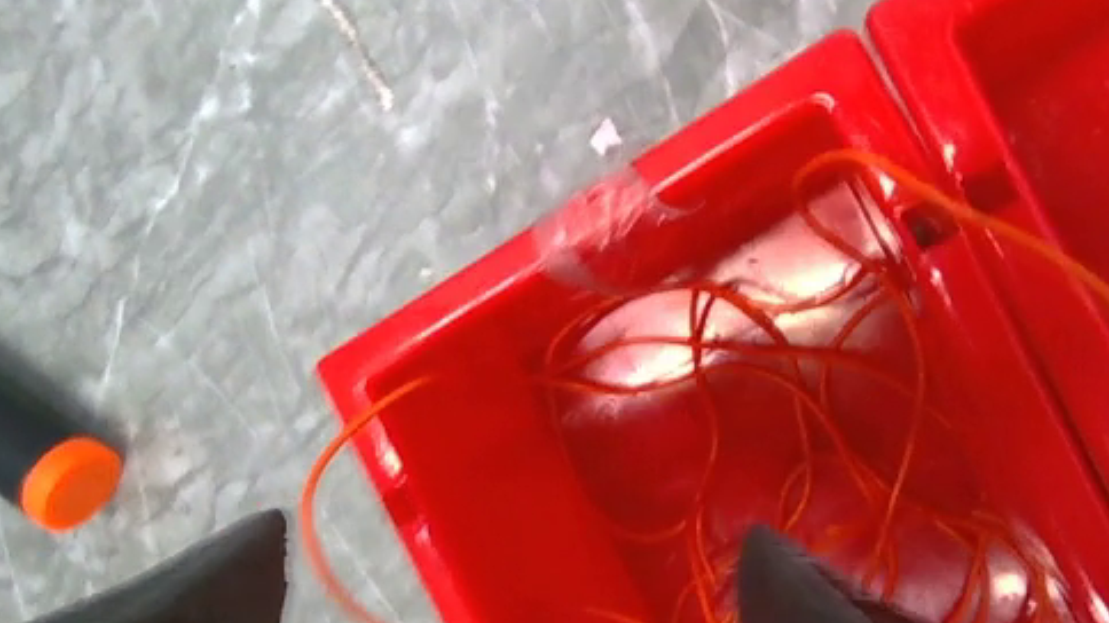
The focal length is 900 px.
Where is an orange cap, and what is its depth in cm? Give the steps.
Pixel: (69, 479)
Endpoints: (34, 521), (108, 446)
Apparent size = √((108 - 34)² + (521 - 446)²) = 105 px
Real size ≈ 3.3 cm
Depth = focal length · real size / apparent size = 900 · 3.3 / 105 = 28.3 cm
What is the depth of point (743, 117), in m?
0.150
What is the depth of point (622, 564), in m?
0.244
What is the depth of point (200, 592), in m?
0.111
